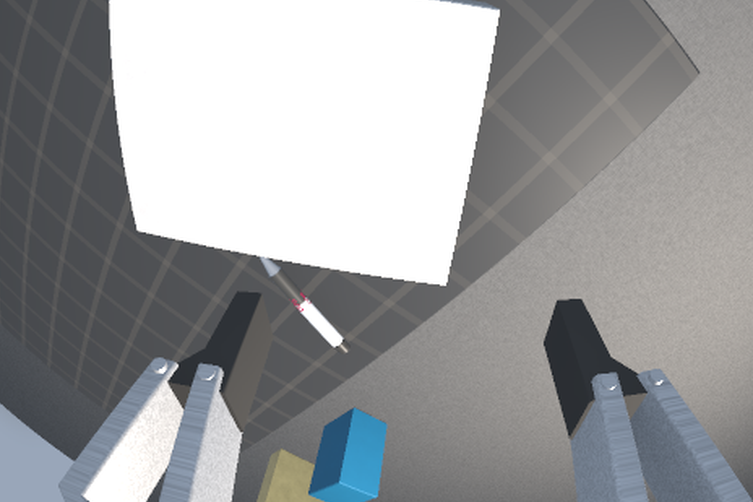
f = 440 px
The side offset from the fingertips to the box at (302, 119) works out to 0.05m left.
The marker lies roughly 0.23m from the fingertips.
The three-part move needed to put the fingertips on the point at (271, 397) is 0.15m left, 0.30m down and 0.16m forward.
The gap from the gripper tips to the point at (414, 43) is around 0.12m.
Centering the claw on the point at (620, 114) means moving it 0.14m right and 0.02m up.
